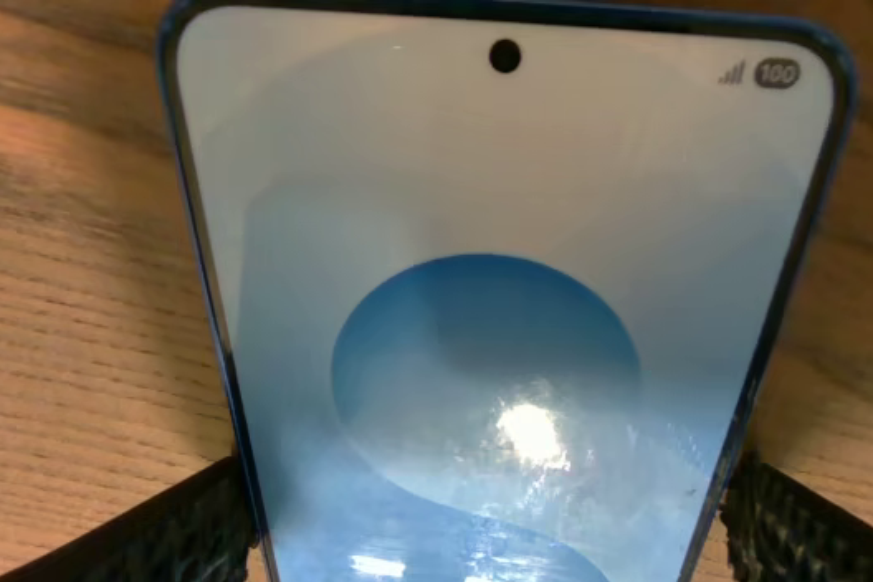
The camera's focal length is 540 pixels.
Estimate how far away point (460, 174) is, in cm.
6.3
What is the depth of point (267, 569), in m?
0.098
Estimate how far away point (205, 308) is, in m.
0.079
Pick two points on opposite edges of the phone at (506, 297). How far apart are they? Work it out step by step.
Real size: about 7.8 cm
Endpoints: (207, 297), (786, 297)
Size in the image = 786 - 207 = 579 px
